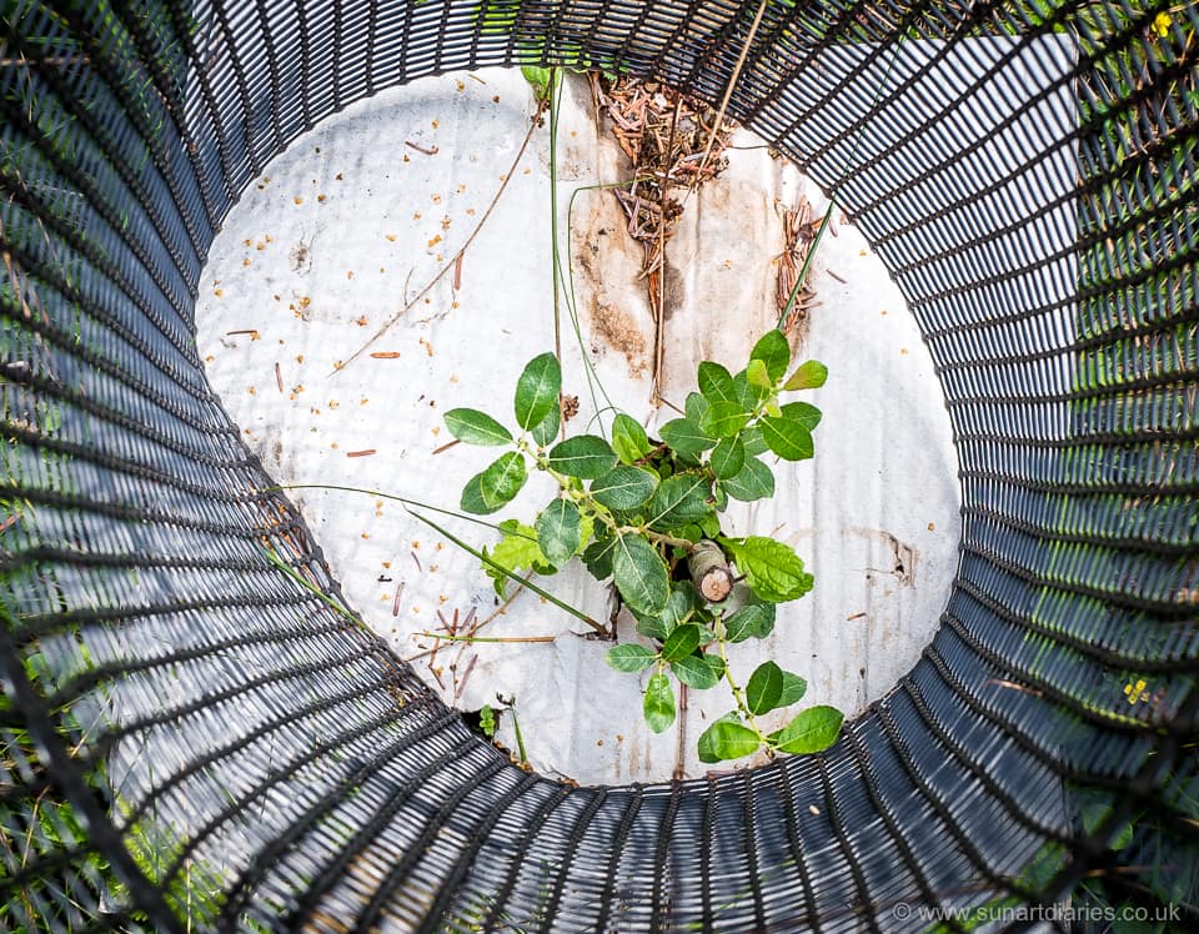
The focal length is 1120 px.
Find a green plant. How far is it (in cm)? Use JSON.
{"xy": [666, 530], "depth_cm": 40.2}
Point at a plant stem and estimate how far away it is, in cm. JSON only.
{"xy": [553, 212], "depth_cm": 47.9}
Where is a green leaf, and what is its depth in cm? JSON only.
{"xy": [769, 568], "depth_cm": 41.0}
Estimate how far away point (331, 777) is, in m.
0.371
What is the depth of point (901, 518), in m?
0.487
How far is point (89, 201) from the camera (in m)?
0.373
